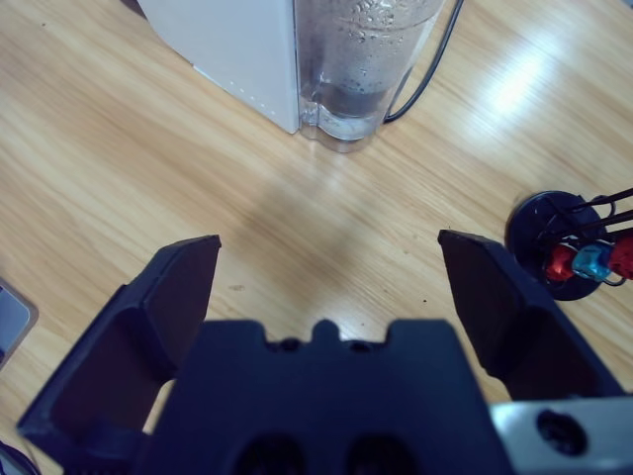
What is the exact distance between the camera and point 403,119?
12.15 inches

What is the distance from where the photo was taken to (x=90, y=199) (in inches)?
10.84

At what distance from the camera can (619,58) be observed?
339mm

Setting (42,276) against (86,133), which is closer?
(42,276)

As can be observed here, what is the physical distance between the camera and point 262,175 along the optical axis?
0.951ft

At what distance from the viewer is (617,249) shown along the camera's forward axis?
0.210m

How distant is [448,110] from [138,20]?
1.131 ft

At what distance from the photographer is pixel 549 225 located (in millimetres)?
291

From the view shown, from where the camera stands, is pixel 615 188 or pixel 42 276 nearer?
pixel 42 276

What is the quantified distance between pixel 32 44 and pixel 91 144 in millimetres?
147

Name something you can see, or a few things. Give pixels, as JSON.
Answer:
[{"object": "dark cable", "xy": [429, 74]}]

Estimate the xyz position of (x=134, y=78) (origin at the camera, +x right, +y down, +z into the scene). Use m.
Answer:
(-0.194, -0.176, 0.296)

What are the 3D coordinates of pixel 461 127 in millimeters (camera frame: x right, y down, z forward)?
(145, -132, 312)

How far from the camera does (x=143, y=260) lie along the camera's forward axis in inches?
10.64

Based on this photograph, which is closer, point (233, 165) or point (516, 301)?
point (516, 301)

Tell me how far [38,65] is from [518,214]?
518mm

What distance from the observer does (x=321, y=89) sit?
0.725 feet

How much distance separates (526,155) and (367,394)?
1.185 ft
